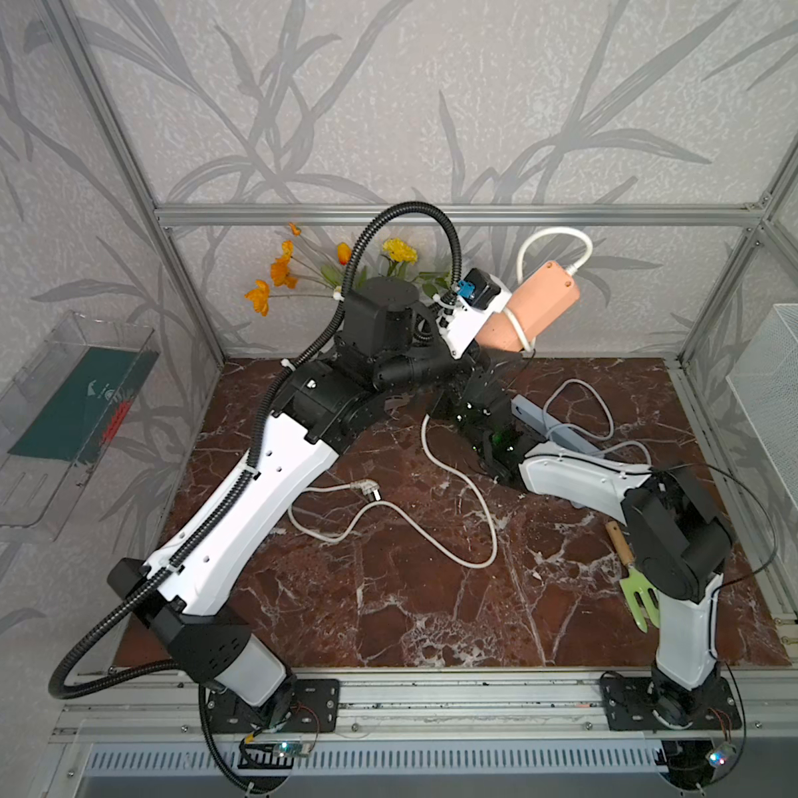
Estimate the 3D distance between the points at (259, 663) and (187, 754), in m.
0.29
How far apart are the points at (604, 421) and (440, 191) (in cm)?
60.7
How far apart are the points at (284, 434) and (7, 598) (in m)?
0.54
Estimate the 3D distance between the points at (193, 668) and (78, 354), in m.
0.60
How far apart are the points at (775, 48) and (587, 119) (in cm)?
29.1
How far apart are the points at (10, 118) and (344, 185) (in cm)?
48.5
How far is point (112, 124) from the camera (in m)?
0.82
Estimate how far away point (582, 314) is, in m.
1.18
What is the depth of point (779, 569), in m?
0.93
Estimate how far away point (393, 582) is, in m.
0.88
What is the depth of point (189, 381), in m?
1.13
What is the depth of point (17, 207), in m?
0.67
